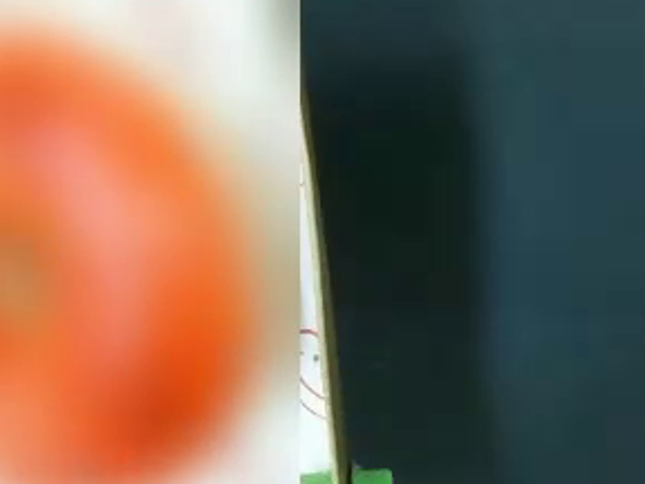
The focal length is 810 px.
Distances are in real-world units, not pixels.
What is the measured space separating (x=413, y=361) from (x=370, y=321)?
16 millimetres

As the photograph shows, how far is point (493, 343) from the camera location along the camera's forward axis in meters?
0.209

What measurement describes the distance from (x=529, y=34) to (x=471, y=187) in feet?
0.142

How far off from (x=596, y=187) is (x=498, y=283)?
0.118 ft

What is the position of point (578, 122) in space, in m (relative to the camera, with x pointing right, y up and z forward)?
(0.066, 0.032, 0.200)

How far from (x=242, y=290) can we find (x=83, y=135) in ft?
0.144

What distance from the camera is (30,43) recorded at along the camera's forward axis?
152 mm

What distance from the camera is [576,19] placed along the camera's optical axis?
0.199 metres

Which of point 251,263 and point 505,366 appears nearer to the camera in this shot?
point 251,263

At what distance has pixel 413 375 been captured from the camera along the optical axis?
216mm

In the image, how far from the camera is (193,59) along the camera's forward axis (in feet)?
0.489

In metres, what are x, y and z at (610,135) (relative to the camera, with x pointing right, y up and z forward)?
(0.073, 0.028, 0.197)

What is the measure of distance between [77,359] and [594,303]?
0.418 feet

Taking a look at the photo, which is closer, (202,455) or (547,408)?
(202,455)

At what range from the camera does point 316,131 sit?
224mm

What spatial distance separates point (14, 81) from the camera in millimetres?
154

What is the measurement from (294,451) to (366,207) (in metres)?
0.081

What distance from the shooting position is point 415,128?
215 mm

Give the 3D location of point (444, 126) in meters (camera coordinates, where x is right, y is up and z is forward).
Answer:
(0.032, 0.031, 0.212)

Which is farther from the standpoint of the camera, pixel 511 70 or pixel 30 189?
pixel 511 70

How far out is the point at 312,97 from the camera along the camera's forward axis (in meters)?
0.224
